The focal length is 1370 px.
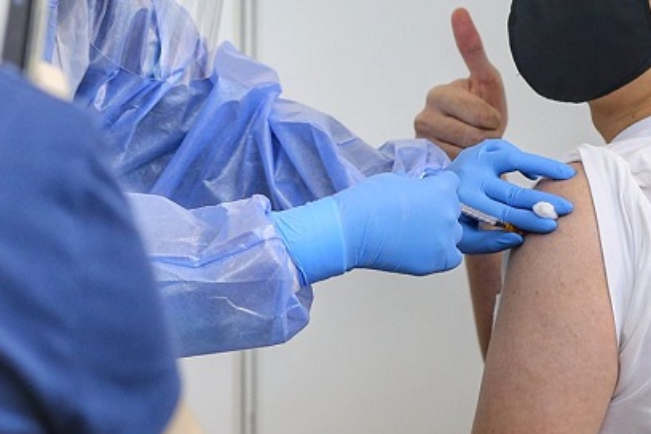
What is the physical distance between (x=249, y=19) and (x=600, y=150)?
3.66ft

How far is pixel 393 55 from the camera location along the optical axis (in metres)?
2.65

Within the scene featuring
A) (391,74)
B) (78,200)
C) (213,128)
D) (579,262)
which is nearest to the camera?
(78,200)

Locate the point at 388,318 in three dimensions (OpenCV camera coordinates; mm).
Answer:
(121, 196, 2748)

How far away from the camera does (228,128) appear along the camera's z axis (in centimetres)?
179

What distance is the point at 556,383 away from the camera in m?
1.42

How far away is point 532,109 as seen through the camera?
2.82 metres

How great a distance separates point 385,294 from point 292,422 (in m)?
0.31

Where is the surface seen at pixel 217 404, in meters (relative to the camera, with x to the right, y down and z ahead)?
(-0.20, 0.35, 2.61)

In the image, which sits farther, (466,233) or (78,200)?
(466,233)

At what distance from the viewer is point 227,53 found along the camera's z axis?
1.96 meters

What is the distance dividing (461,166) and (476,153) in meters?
0.03

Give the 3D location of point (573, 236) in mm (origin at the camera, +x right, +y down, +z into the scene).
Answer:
(251, 19, 1447)

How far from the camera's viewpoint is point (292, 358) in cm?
264

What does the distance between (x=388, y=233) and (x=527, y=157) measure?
7.2 inches

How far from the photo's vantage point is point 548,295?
56.6 inches

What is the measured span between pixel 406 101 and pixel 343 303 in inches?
16.0

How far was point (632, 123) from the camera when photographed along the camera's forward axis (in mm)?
1678

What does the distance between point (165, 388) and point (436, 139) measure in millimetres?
1336

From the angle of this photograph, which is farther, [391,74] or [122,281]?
[391,74]

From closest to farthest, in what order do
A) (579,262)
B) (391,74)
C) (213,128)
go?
(579,262), (213,128), (391,74)

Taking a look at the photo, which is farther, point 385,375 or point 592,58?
point 385,375

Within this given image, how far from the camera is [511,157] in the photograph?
5.35 ft
